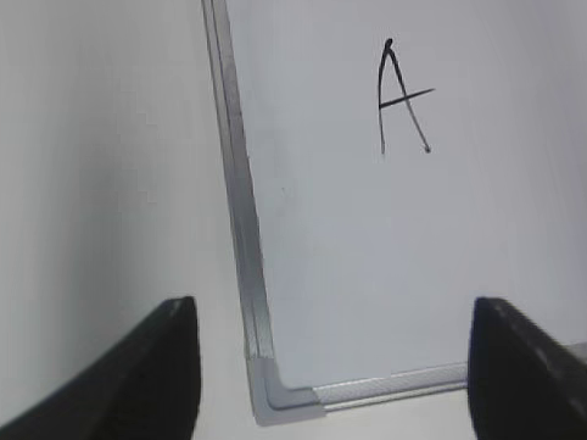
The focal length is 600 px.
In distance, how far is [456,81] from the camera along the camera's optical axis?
473 mm

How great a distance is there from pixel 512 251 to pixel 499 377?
371 millimetres

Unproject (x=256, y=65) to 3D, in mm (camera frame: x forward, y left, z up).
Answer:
(467, 29, 122)

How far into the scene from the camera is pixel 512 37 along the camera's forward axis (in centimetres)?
48.2

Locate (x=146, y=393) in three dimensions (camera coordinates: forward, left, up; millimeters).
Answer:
(92, 22, -26)

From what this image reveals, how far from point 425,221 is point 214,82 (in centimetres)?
19.5

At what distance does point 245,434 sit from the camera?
1.387ft

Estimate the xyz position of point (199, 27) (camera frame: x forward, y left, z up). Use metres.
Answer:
(0.473, 0.075, 0.154)

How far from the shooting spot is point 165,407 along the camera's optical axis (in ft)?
0.332

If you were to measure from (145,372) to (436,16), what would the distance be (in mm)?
456

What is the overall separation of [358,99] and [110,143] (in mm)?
193

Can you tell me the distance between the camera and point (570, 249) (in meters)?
0.452

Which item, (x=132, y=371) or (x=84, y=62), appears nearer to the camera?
(x=132, y=371)

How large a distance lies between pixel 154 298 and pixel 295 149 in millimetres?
150

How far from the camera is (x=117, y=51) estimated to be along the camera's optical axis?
467mm

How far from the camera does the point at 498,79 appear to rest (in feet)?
1.557

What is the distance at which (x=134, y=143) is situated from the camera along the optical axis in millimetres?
455

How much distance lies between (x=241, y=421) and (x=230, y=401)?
0.59 inches

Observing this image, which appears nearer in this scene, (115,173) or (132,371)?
(132,371)

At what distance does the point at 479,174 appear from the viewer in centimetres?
46.0

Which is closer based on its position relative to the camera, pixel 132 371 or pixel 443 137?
pixel 132 371
